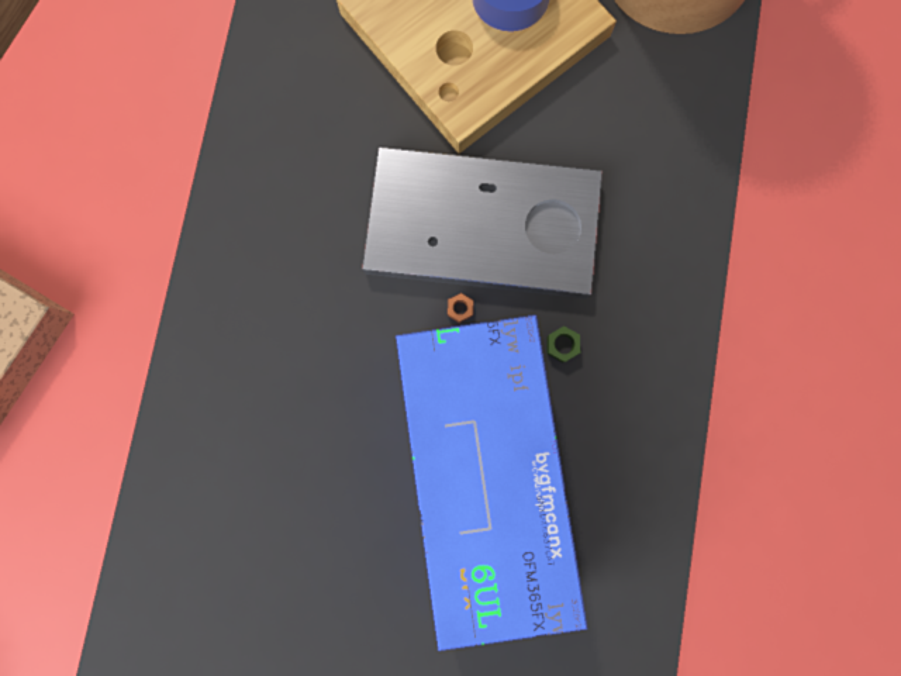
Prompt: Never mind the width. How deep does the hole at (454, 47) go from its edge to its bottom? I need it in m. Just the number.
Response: 0.013

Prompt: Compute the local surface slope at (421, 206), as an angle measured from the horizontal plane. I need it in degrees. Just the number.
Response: 0

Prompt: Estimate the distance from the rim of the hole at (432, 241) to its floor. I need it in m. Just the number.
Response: 0.008

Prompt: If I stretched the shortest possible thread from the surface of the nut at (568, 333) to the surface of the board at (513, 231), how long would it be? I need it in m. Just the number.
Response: 0.017

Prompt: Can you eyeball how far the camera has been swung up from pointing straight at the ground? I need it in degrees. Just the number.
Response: 7

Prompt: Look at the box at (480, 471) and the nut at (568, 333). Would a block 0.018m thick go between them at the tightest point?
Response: no

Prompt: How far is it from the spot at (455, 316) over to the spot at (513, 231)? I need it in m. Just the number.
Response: 0.053

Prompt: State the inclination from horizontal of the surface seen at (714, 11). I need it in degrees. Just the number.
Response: 87

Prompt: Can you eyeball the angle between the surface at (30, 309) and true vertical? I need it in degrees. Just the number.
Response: 89

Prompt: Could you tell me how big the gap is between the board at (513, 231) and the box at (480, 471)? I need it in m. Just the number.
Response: 0.022

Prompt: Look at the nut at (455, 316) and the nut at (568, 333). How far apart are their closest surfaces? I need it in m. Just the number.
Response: 0.041

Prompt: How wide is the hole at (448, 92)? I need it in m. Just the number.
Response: 0.011

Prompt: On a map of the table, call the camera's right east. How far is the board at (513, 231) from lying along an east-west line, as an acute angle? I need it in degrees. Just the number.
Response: 7

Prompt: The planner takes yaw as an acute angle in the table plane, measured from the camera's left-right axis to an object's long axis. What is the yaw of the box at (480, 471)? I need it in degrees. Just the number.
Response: 82

